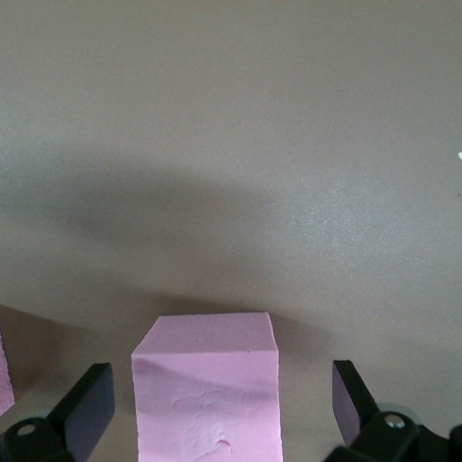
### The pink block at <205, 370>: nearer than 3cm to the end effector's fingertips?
yep

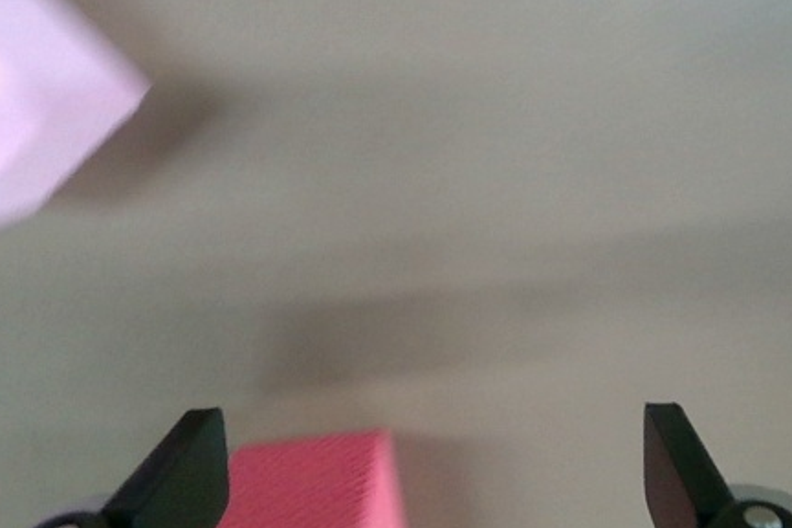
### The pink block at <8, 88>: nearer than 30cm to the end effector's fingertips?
yep

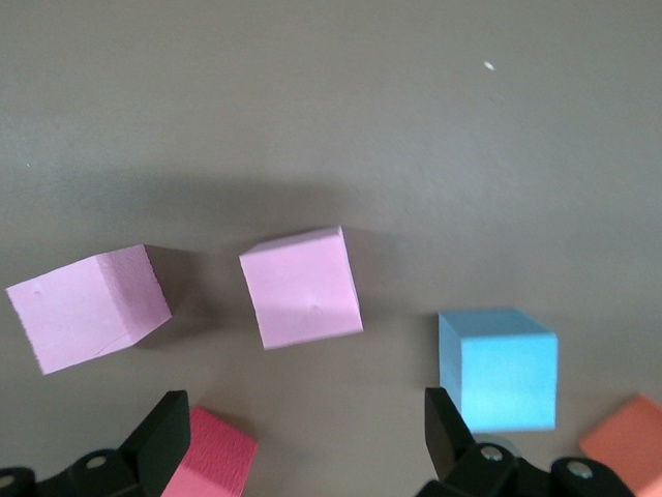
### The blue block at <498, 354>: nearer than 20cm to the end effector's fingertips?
yep

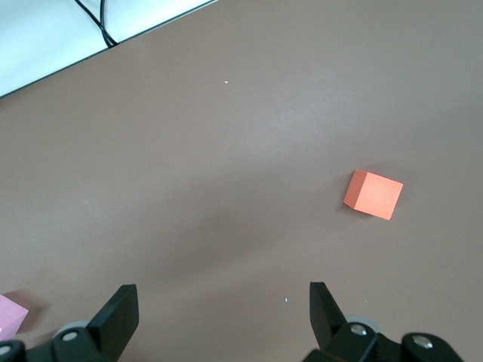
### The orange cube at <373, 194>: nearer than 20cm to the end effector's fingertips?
nope

